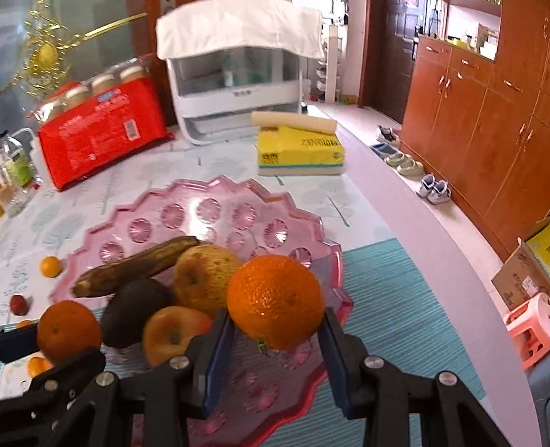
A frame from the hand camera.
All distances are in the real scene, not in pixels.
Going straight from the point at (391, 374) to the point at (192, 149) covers 508 mm.
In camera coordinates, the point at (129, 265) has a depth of 215 mm.
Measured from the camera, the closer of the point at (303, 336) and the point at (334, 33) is the point at (303, 336).
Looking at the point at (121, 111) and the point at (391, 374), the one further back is the point at (121, 111).
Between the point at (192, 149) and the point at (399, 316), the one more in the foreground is the point at (399, 316).
